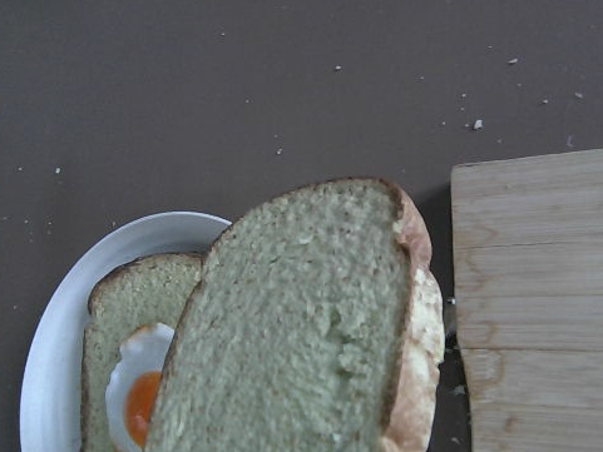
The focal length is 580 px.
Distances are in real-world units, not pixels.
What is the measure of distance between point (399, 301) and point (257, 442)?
0.191 feet

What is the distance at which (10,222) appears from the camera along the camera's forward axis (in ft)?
1.419

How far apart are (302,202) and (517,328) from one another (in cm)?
11.4

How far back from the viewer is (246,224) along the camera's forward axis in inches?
8.10

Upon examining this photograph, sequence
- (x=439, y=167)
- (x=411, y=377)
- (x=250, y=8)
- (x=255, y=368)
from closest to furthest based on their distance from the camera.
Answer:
(x=411, y=377) → (x=255, y=368) → (x=439, y=167) → (x=250, y=8)

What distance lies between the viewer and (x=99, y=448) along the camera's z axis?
0.311m

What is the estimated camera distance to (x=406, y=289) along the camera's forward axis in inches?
6.20

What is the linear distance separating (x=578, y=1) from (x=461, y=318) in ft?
0.538

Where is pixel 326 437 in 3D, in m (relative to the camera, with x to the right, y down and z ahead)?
(0.007, 0.057, 0.154)

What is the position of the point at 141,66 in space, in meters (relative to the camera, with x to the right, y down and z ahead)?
(-0.110, -0.109, 0.407)

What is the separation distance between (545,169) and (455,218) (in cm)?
4.4

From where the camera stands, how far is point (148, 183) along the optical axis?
379 millimetres

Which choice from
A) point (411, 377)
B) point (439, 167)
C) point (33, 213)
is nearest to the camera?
point (411, 377)

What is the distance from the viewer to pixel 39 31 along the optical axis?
469 mm

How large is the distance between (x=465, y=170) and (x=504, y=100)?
0.044m

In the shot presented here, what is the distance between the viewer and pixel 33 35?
1.547 feet

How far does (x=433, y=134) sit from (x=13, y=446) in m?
0.328

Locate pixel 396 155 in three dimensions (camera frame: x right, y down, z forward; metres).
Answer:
(0.050, -0.037, 0.303)

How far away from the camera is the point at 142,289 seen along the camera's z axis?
12.34 inches

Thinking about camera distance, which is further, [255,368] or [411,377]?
[255,368]

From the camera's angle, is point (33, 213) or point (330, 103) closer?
point (330, 103)

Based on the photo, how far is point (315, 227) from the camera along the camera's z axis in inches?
7.36

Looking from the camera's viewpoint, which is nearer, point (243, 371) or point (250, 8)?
point (243, 371)
